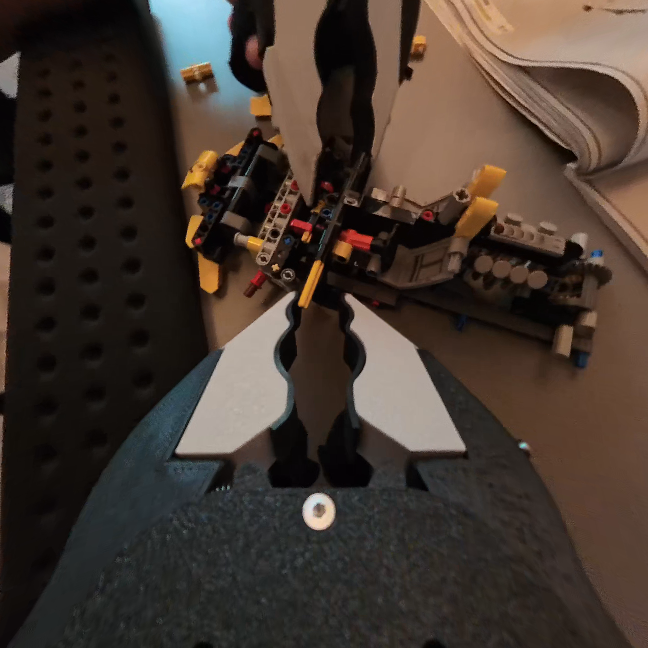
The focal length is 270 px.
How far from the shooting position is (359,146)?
15.3 centimetres

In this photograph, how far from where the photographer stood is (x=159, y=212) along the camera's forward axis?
0.535 ft

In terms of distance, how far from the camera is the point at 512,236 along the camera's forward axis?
12.3 cm

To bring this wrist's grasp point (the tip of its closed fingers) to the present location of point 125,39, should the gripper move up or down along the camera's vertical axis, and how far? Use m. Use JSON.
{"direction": "up", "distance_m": 0.193}

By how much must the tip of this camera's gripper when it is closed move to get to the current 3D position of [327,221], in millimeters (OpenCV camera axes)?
(3, -38, -10)

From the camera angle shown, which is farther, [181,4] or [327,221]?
[181,4]

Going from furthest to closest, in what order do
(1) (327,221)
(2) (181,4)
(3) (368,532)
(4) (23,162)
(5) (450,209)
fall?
(2) (181,4), (4) (23,162), (1) (327,221), (5) (450,209), (3) (368,532)

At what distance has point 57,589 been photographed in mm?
44

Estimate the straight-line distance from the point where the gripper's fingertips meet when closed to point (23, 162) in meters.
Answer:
0.206

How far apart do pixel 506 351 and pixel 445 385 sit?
98 mm

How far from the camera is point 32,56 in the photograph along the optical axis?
195mm

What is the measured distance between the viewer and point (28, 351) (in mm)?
137

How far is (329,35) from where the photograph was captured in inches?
5.76

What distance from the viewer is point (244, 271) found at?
6.70 inches

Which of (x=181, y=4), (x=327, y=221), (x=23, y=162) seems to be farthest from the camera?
(x=181, y=4)

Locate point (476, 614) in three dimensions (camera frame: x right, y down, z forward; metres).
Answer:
(0.022, 0.041, 0.039)

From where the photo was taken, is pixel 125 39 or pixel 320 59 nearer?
pixel 320 59

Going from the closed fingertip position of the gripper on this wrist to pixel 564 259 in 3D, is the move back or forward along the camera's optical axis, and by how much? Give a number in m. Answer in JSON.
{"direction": "back", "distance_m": 0.025}

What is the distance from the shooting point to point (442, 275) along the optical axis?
12.2cm

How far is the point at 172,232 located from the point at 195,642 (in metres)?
0.177

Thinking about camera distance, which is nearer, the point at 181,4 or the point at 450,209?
the point at 450,209

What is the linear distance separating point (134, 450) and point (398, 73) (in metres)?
0.202

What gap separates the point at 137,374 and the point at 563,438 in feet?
0.712

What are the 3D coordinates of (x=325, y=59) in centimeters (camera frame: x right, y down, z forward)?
(0.1, -15.2, 15.6)

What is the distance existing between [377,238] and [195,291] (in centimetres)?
10.9

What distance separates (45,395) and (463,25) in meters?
0.383

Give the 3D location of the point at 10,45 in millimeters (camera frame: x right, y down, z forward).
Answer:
(-242, -215, 209)
